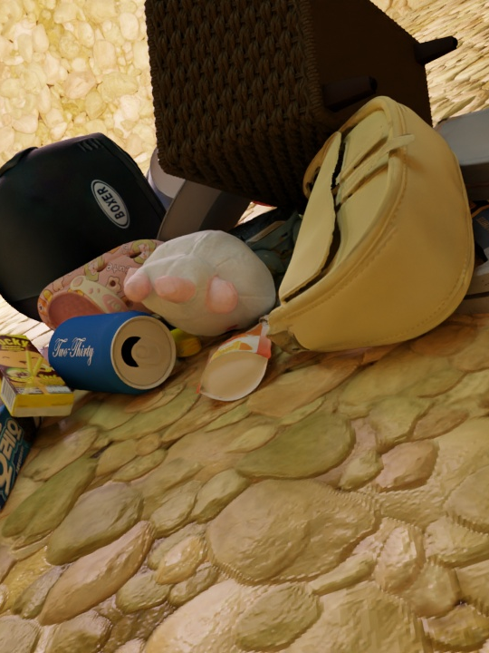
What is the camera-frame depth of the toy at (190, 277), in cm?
77.5
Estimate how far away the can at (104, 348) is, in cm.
83.2
